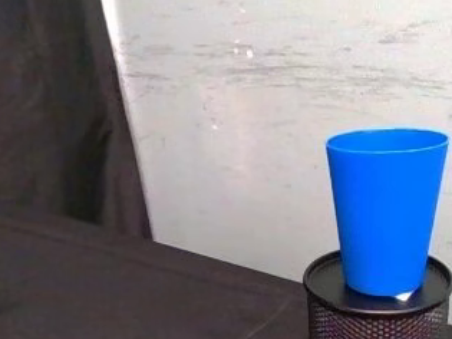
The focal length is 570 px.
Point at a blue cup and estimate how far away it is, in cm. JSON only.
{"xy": [386, 171], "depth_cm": 27.4}
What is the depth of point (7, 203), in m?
0.88
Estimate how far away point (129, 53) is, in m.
1.01
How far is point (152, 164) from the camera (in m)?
1.07
